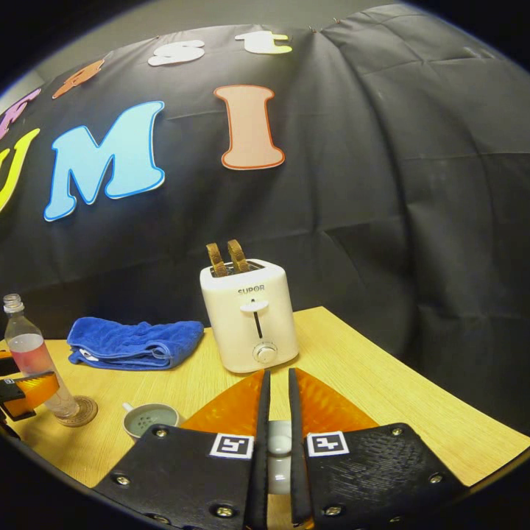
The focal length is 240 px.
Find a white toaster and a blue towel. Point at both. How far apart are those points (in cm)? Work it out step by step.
White toaster: at (247, 299), depth: about 31.1 cm
Blue towel: at (116, 347), depth: about 38.5 cm
Offset in the image plane: about 32.2 cm
Depth offset = 38.5 - 31.1 = 7.4 cm
Total distance = sqrt(offset in the image plane^2 + depth offset^2) = sqrt(32.2^2 + 7.4^2) = 33.0 cm
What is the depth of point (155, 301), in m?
0.50
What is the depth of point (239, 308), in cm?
31.0
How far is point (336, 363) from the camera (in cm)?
33.0
